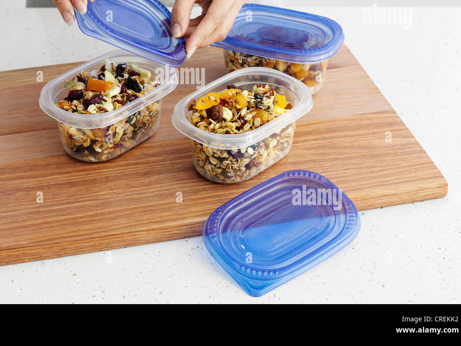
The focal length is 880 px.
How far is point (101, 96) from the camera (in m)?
0.80
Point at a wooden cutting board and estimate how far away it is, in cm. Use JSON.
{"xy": [150, 169], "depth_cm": 80.6}
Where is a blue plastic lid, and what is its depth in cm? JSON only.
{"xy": [280, 230], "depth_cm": 73.8}
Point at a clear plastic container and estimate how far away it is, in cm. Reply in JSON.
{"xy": [246, 143], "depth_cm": 75.8}
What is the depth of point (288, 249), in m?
0.72
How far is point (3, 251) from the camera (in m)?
0.72
